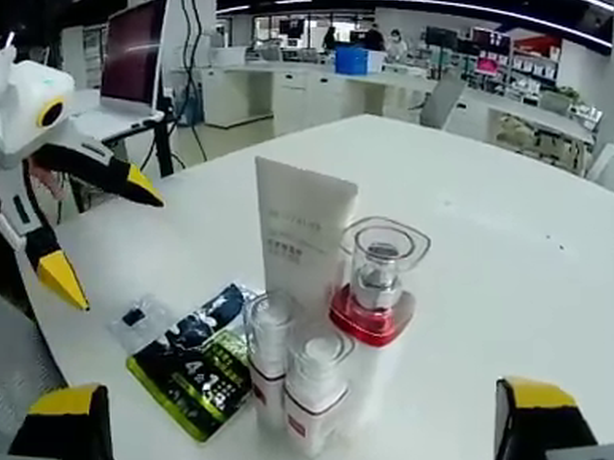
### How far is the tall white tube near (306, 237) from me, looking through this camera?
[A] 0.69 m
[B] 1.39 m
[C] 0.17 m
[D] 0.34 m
[C] 0.17 m

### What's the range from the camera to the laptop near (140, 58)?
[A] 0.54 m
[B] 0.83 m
[A] 0.54 m

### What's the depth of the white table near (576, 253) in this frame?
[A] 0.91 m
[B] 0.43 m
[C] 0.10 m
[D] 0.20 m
[B] 0.43 m

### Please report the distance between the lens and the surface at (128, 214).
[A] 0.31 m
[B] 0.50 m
[B] 0.50 m

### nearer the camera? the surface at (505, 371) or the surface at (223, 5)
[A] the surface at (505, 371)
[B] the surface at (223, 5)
[A] the surface at (505, 371)

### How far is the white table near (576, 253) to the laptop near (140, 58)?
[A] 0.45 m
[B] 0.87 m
[B] 0.87 m

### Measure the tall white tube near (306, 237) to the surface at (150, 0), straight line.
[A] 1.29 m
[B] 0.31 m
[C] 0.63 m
[C] 0.63 m

